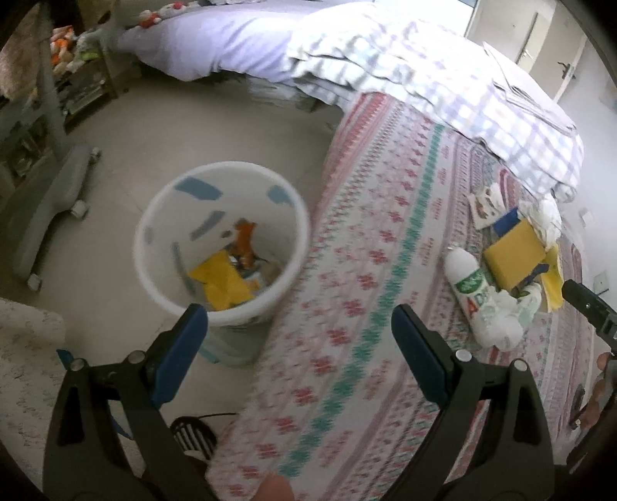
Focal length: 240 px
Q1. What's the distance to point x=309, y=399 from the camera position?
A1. approx. 15.2 centimetres

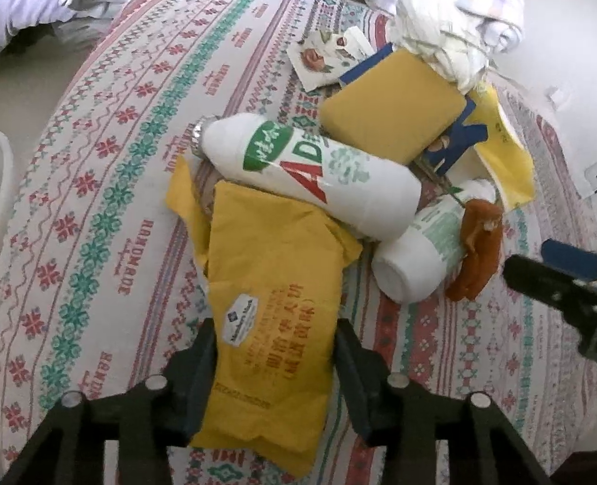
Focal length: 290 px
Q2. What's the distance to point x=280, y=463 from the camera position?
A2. approx. 10.0 centimetres

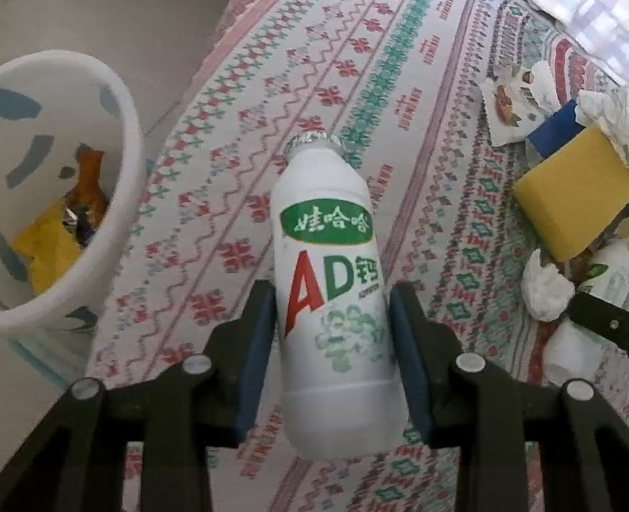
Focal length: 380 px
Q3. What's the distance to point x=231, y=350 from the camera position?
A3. approx. 8.9 centimetres

